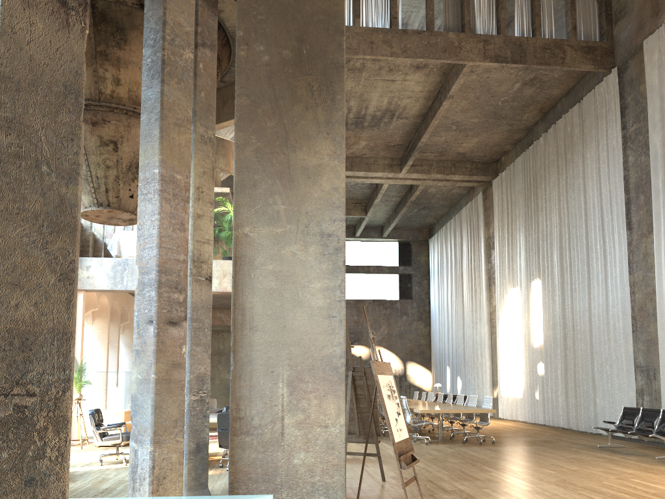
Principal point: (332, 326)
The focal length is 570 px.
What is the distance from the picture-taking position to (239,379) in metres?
5.37

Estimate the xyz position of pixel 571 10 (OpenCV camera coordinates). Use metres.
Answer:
(5.76, -7.61, 13.75)

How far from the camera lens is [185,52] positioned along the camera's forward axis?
16.4ft

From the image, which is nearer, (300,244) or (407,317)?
(300,244)

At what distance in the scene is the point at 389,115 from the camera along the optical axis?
1731cm

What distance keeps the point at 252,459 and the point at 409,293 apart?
25272mm

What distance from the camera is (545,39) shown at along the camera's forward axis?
13600 millimetres

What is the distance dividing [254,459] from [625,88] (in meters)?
12.9

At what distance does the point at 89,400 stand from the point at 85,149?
8.26 meters

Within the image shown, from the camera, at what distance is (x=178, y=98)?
4901 mm

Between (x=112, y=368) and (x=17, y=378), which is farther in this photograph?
(x=112, y=368)

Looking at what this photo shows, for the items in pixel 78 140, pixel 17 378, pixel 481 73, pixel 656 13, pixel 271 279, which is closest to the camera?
pixel 17 378

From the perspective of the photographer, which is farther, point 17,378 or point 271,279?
point 271,279

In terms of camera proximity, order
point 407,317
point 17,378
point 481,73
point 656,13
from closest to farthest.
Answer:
point 17,378
point 656,13
point 481,73
point 407,317

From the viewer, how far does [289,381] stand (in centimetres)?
541

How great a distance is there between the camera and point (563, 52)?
13615 mm

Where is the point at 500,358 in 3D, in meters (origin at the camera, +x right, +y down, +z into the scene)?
(5.89, 1.11, 20.01)

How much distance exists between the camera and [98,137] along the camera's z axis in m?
7.49

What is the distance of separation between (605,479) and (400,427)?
3.90m

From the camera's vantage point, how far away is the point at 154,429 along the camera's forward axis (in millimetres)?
4521

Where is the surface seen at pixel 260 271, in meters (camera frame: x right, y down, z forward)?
(-0.69, -0.53, 5.49)

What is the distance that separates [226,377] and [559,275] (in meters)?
17.4

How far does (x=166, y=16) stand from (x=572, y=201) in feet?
42.9
